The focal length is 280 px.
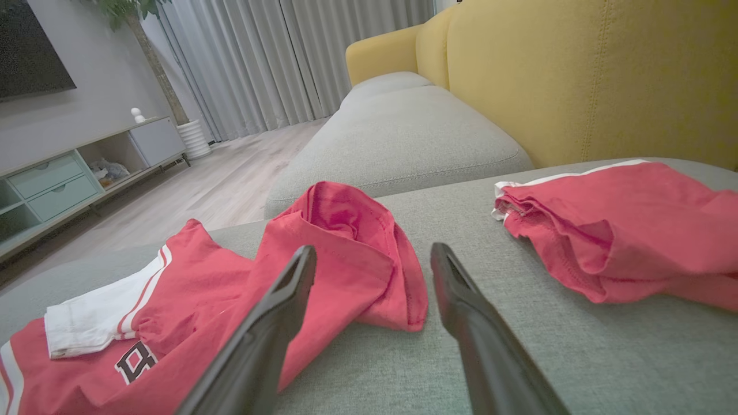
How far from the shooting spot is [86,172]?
71.58 inches

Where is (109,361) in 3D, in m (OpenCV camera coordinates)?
(-0.201, 0.101, 0.212)

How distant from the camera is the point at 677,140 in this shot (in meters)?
0.431

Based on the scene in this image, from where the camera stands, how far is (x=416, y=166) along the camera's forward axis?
1.778 ft

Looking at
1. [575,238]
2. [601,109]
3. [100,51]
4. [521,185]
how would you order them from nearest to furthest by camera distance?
[575,238]
[521,185]
[601,109]
[100,51]

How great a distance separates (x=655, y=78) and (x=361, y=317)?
54.8 cm

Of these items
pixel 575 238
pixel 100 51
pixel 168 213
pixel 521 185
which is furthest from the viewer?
pixel 100 51

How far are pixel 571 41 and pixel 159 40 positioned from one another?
411.0 cm

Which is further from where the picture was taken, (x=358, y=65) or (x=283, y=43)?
(x=283, y=43)

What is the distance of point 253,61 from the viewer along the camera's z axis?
10.533ft

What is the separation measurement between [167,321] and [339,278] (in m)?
0.155

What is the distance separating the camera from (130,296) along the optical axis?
10.67 inches

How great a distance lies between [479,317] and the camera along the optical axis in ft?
0.242

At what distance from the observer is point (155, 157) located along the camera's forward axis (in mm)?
2374

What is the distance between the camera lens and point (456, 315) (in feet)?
0.261

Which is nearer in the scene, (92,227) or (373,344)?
(373,344)

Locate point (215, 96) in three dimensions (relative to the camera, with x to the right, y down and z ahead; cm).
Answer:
(-186.3, -163.5, 341.2)

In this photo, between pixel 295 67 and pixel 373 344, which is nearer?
pixel 373 344

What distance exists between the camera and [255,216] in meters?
1.385

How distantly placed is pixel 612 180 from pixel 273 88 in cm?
378.9

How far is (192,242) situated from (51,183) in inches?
84.62

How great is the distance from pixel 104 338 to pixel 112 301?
0.057 meters

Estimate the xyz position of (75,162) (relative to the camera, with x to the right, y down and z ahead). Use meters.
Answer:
(-1.900, -0.445, 1.759)
